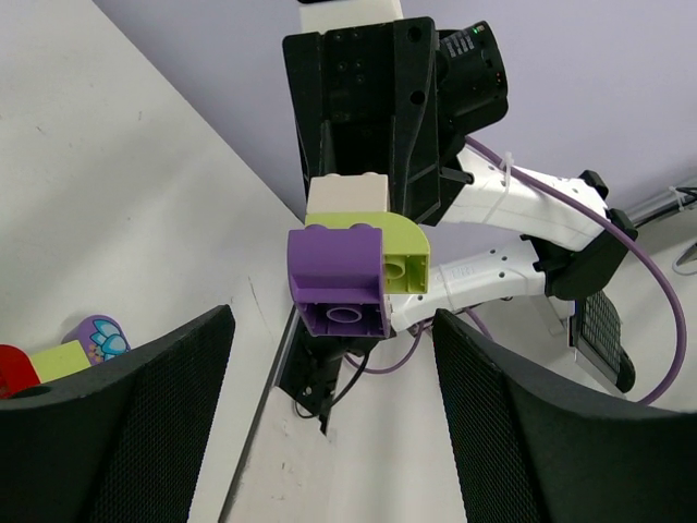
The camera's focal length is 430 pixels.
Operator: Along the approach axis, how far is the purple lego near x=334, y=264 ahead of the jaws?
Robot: Roughly 0.007 m ahead of the tips.
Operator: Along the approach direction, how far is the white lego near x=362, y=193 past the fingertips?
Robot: 0.048 m in the pointing direction.
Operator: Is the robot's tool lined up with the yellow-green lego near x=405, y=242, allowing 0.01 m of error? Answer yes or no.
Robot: No
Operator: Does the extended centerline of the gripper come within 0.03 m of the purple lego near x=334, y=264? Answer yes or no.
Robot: Yes
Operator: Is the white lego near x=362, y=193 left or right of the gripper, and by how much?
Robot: 0.011 m right, roughly.
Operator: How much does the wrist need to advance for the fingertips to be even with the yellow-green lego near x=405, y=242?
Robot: 0.024 m.
